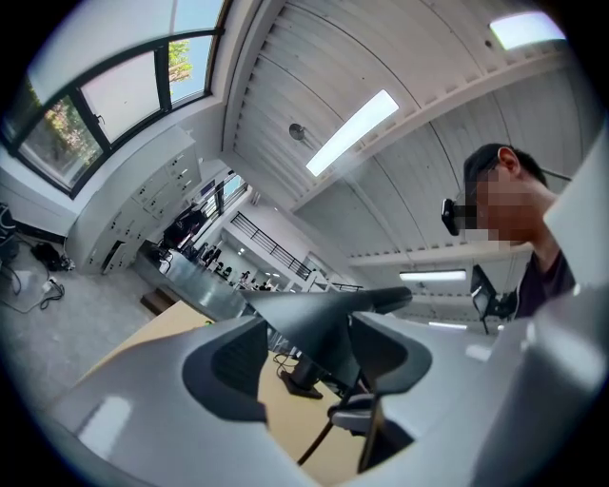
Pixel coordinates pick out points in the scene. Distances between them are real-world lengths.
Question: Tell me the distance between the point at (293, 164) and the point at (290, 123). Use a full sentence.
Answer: The vector from the point at (293, 164) to the point at (290, 123) has a length of 2.1 ft.

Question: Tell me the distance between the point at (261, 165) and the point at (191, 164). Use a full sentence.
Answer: The vector from the point at (261, 165) to the point at (191, 164) has a length of 4.4 ft.

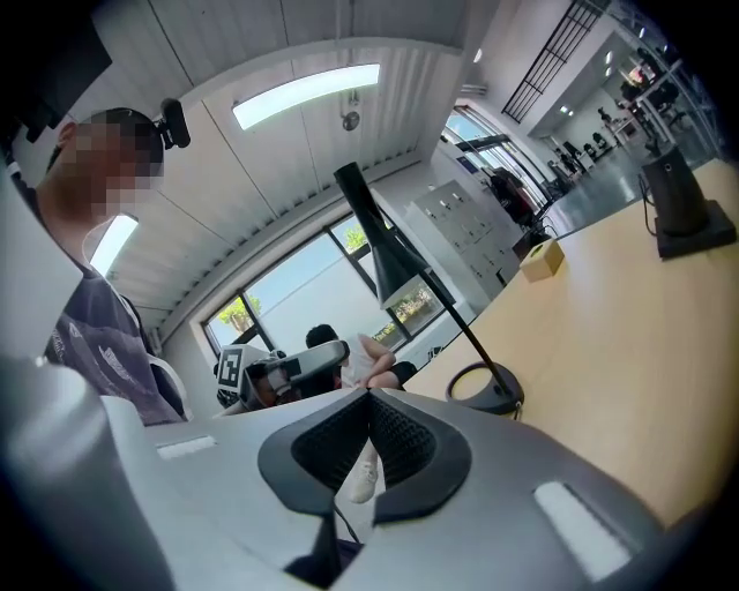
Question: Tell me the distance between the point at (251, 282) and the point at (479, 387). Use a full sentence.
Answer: The vector from the point at (251, 282) to the point at (479, 387) has a length of 9.6 ft.

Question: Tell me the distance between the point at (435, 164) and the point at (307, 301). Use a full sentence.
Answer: The vector from the point at (435, 164) to the point at (307, 301) has a length of 10.7 ft.

